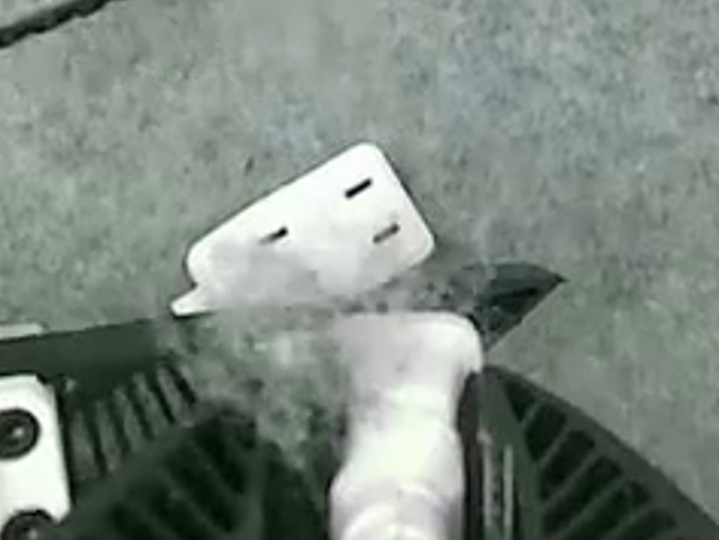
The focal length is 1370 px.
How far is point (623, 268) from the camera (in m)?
0.33
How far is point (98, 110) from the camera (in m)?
0.31
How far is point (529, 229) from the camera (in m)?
0.33
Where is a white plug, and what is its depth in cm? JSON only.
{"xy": [408, 359], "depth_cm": 13.3}
